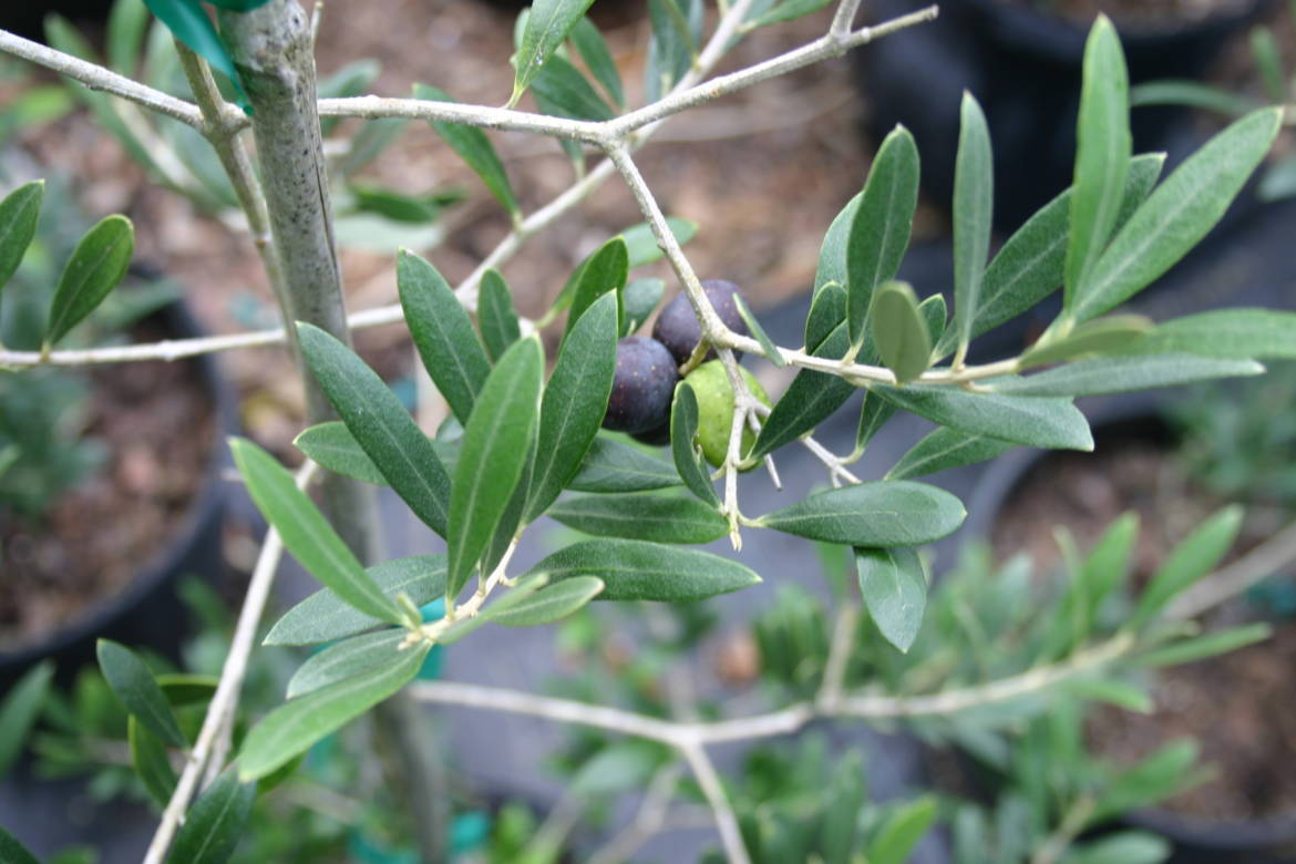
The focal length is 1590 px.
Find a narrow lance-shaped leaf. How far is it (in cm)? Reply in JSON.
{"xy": [1097, 154], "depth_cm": 21.9}
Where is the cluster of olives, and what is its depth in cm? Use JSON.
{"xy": [662, 376], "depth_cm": 27.0}
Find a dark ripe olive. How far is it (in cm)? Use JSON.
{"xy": [687, 324], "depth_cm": 27.4}
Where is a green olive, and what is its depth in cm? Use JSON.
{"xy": [719, 408], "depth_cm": 26.8}
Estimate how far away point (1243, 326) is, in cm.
21.3
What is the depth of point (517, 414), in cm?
22.7
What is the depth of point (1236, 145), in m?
0.225
